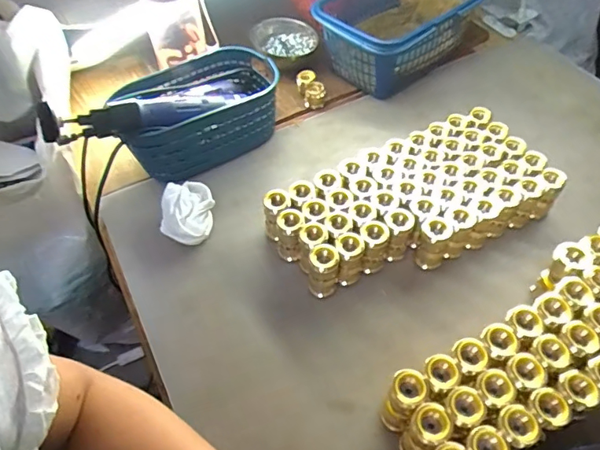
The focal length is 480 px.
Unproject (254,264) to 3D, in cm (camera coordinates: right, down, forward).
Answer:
(-5.4, 4.7, 56.9)

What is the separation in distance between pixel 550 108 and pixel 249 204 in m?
0.48

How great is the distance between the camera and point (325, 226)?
0.53 metres

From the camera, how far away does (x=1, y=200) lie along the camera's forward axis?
535 millimetres

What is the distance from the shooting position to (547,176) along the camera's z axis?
0.57m

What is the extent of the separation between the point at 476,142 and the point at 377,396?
13.42 inches

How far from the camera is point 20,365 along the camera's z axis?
0.942 ft

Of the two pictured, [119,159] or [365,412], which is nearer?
[365,412]

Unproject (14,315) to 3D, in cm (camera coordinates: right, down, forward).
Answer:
(-17.4, 5.5, 29.2)

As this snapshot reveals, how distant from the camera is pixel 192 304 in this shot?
1.769 ft

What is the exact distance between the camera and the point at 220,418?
1.492 ft

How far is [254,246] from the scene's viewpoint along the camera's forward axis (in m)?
0.59

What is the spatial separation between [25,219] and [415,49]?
62.3 cm

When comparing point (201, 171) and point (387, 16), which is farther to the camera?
point (387, 16)

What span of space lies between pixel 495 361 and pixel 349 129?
39.4cm

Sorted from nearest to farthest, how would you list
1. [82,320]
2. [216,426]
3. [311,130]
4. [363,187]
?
[216,426] → [363,187] → [311,130] → [82,320]

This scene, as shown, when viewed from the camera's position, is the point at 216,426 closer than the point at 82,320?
Yes

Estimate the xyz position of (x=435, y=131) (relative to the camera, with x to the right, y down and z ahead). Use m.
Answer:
(0.175, -0.121, 0.619)

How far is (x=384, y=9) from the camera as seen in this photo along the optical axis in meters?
0.82

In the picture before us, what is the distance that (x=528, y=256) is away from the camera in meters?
0.57

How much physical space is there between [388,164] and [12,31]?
584 millimetres

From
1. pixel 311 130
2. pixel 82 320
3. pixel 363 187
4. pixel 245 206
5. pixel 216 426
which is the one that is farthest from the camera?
pixel 82 320

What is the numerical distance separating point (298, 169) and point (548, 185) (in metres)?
0.32
